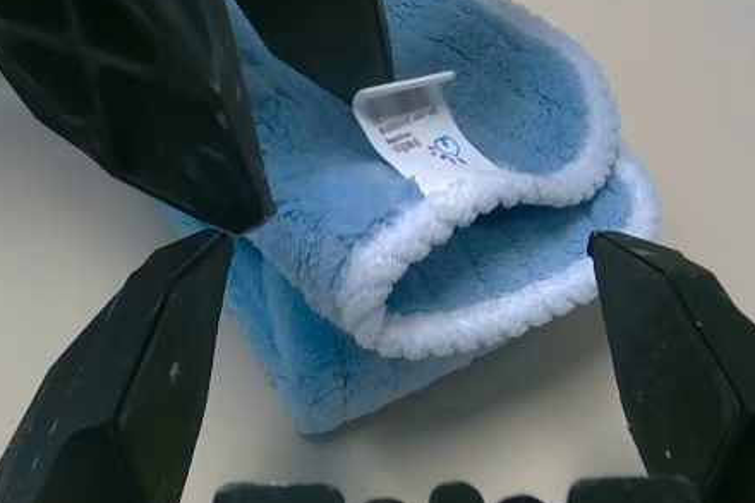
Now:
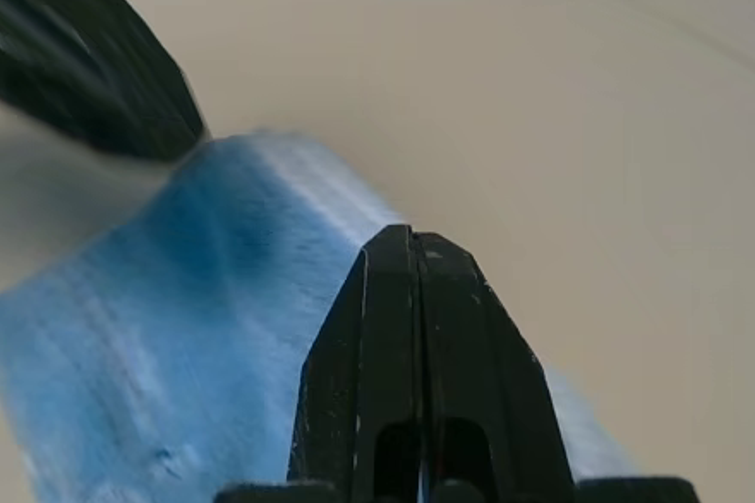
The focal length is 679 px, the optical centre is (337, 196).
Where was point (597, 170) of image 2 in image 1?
[632, 34]
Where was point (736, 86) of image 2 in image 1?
out of view
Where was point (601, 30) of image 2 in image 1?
out of view
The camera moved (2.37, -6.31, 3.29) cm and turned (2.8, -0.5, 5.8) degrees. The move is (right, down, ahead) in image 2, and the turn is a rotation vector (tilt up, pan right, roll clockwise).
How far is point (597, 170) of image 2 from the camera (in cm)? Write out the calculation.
Same point in image 1: (632, 34)
Lens distortion: small
Corrected for the turn = (632, 34) rotated by (-2.8, 0.5, -5.8) degrees = (620, 39)
Parallax in y = 39 - 170 = -131 px
Pixels from centre = 39 - 196 = -157 px
Depth = (focal length * move down - pixels from centre * move ahead) / parallax = (679 * (-6.31) - (-157) * 3.29) / (-131) = (-4284.49 - (-516.53)) / (-131) = -3767.96 / (-131) = 28.8 cm
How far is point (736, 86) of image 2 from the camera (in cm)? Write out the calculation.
Same point in image 1: out of view, so can't triangulate
Depth by eye ≈ 34.1 cm
